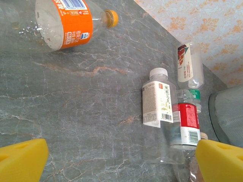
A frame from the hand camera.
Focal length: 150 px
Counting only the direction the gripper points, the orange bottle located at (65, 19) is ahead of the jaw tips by 13.4 cm.
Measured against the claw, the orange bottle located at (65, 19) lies left.
